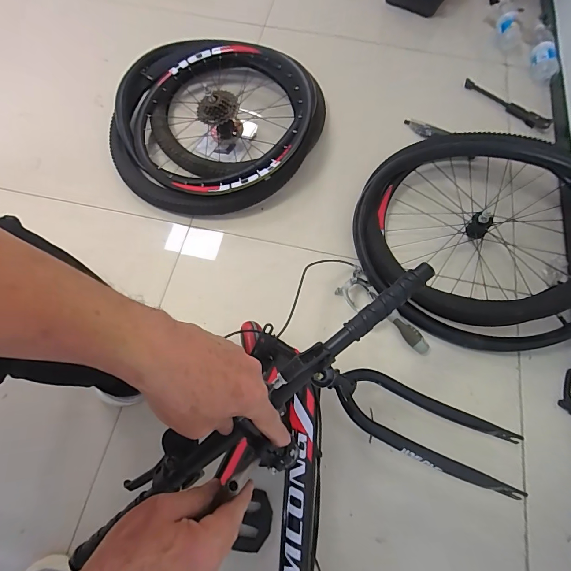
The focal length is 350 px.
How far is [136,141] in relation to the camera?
944mm

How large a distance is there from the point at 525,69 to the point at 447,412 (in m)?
1.047

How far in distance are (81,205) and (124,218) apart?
11.8cm

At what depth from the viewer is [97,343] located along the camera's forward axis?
23.0 centimetres

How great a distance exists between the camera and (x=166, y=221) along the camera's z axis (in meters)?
0.889

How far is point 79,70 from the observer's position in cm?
112.4

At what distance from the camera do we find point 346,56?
3.681ft

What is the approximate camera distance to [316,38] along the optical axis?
1.128 meters

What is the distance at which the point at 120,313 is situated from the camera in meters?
0.245

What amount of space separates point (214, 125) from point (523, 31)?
3.265 feet

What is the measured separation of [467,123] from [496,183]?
0.825 feet

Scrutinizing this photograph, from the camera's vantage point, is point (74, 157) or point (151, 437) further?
point (74, 157)

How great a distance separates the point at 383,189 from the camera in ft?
2.792

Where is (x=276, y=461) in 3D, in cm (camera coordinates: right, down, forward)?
(-0.9, 17.6, 35.0)

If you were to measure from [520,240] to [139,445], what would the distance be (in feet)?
3.041

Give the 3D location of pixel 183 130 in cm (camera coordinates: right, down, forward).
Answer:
(-26.8, -40.7, 92.1)

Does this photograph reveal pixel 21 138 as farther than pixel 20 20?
No

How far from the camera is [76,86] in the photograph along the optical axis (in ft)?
3.535

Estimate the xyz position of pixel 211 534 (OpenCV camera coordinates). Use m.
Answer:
(-0.059, 0.198, 0.279)

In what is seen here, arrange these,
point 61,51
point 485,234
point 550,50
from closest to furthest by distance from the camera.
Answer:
point 485,234
point 550,50
point 61,51

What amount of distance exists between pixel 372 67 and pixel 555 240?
75.7 centimetres

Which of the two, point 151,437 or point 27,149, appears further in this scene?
point 27,149

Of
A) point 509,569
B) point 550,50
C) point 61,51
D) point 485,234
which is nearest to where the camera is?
point 509,569
